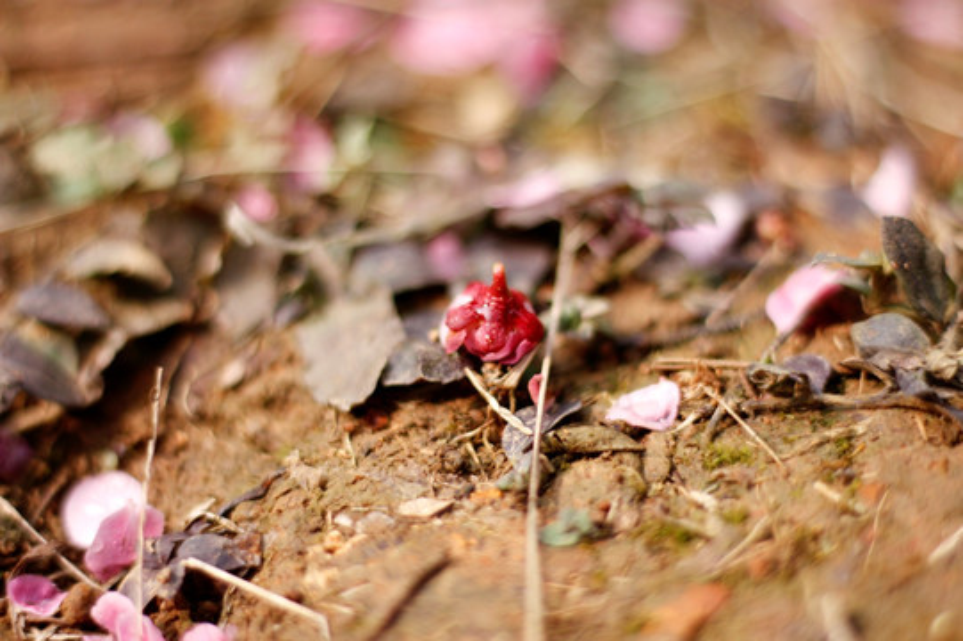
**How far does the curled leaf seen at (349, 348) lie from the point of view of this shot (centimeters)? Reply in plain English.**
The distance between the lens and the curled leaf seen at (349, 348) is 19.9 cm.

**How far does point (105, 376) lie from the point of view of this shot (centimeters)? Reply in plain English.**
The distance between the lens and point (105, 376) is 20.7 cm.

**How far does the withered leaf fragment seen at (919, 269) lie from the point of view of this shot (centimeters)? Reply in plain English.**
The distance between the lens and the withered leaf fragment seen at (919, 269) is 18.0 cm.

